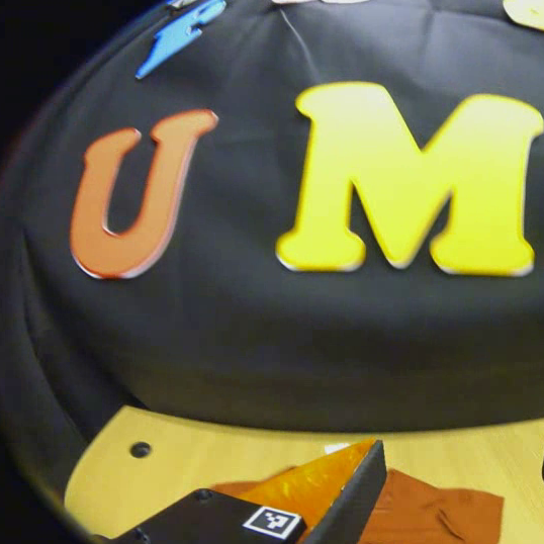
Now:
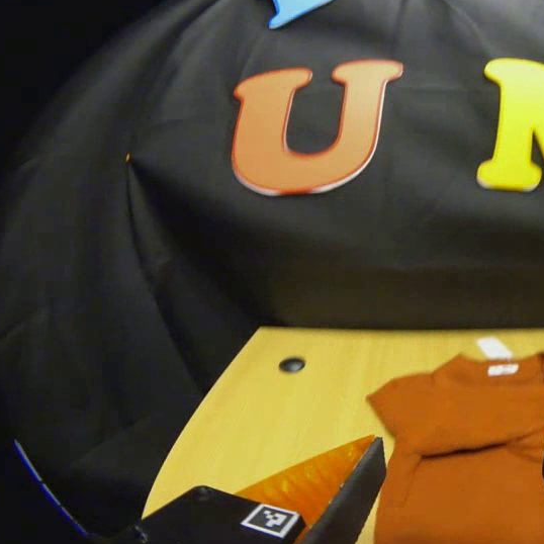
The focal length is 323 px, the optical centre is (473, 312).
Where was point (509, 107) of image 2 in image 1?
[319, 151]
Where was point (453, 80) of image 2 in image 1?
[265, 125]
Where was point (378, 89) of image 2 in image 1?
[186, 148]
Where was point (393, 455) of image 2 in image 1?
out of view
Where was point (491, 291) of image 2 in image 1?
[321, 391]
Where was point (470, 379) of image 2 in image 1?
hidden
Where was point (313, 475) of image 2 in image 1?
on the gripper
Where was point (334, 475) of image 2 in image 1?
on the gripper
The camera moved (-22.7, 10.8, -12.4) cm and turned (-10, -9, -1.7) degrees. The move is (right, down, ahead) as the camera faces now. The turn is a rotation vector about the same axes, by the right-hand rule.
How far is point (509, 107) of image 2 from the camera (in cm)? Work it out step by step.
Same point in image 1: (319, 151)
Lens distortion: too large to triangulate
Depth ≈ 48.6 cm
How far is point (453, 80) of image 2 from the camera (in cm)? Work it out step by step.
Same point in image 1: (265, 125)
Lens distortion: too large to triangulate
Depth ≈ 45.2 cm
